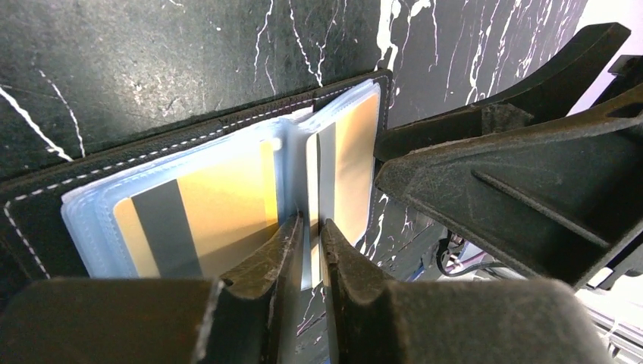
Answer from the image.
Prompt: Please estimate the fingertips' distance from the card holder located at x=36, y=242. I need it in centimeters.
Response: roughly 10 centimeters

